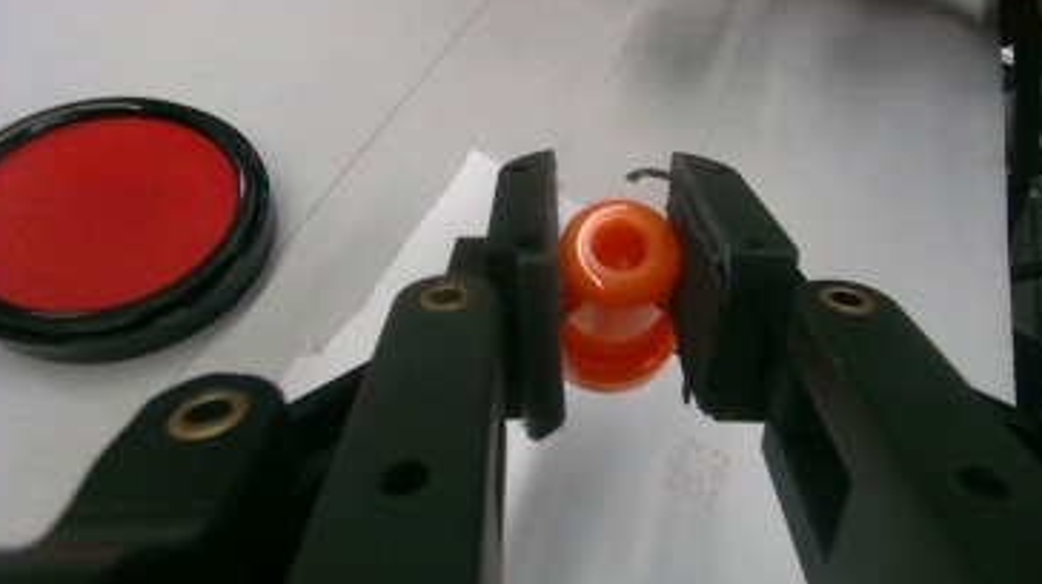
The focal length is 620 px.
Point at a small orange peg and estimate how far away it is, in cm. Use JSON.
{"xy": [616, 239], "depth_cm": 9.8}
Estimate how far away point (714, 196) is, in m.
0.09
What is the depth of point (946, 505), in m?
0.05
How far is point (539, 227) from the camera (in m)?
0.08
